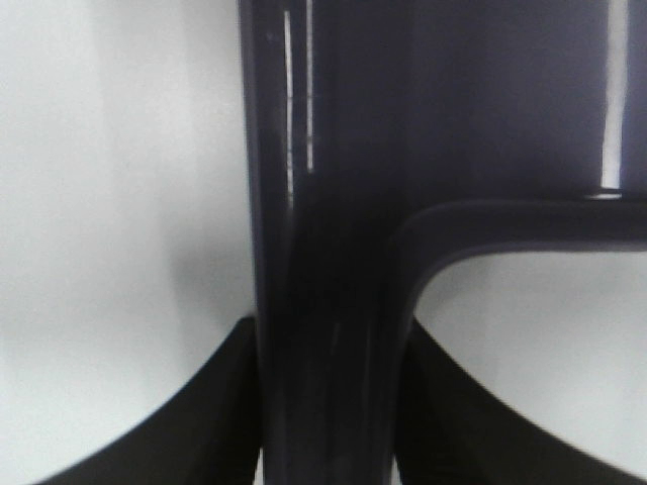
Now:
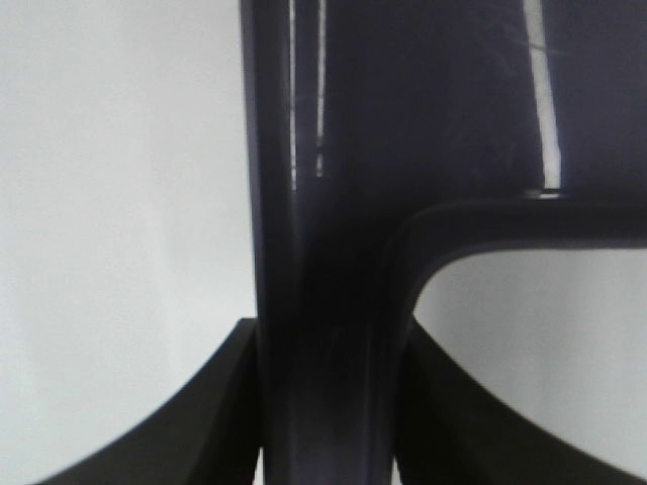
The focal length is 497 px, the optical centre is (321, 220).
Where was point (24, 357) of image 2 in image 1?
out of view
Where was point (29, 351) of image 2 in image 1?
out of view
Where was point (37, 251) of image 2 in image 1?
out of view
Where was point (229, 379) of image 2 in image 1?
on the gripper
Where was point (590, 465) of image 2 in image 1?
on the gripper
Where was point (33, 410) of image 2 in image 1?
out of view
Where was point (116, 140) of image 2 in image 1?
out of view
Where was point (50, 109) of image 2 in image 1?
out of view
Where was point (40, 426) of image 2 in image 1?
out of view
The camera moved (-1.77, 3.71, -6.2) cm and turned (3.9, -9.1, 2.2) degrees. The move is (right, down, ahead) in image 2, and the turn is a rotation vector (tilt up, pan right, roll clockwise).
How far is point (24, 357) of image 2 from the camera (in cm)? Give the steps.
Same point in image 1: out of view, so can't triangulate
Depth by eye ~ 21.2 cm
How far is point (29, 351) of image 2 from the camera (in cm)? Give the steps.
Same point in image 1: out of view, so can't triangulate
Depth by eye ~ 21.1 cm
